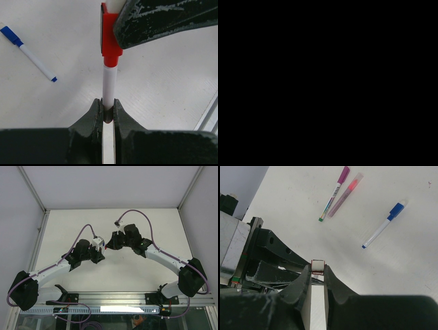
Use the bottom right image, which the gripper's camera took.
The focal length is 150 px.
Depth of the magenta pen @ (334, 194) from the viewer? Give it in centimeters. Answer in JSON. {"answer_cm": 35.4}
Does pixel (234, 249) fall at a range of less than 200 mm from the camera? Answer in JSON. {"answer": true}
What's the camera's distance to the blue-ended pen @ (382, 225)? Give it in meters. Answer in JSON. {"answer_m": 0.288}
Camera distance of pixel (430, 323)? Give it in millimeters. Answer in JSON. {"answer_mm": 32}
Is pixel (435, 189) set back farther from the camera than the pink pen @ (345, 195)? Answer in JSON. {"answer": false}
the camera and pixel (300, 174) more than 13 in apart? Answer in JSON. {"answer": true}
